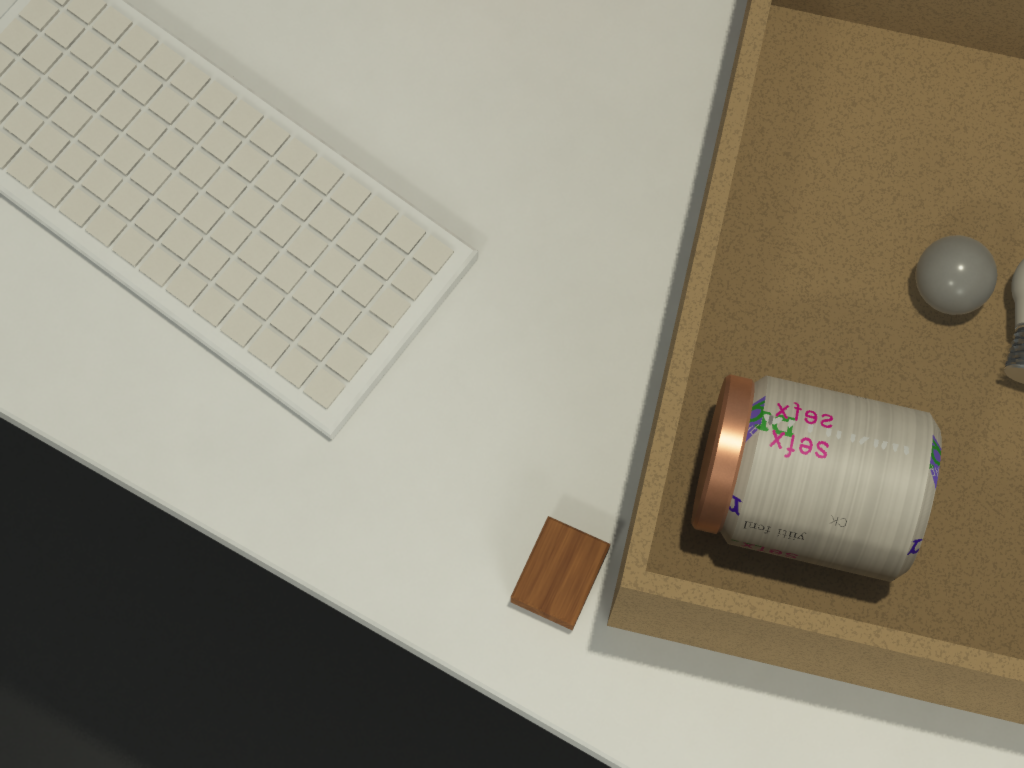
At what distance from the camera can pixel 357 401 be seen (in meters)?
1.004

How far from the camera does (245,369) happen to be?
1007 mm

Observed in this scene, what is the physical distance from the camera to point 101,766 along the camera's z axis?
6.146ft

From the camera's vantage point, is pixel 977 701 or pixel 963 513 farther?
pixel 963 513

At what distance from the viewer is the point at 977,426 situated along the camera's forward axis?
1.011 meters

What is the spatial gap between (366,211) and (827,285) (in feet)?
0.840

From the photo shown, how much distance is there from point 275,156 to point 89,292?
4.98 inches

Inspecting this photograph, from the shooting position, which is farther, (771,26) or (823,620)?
(771,26)

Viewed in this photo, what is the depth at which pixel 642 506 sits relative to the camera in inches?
34.57

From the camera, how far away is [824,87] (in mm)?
1065

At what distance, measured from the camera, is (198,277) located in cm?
101.7

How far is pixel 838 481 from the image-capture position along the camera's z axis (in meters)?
0.913

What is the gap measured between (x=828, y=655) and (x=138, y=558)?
115.3 cm

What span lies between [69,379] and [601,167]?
12.41 inches

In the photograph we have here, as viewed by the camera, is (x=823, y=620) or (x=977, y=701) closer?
(x=823, y=620)

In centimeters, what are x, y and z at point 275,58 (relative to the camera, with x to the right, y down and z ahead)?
(-13.5, -18.5, 107.1)

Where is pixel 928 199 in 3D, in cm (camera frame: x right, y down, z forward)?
(23.2, -10.3, 104.6)
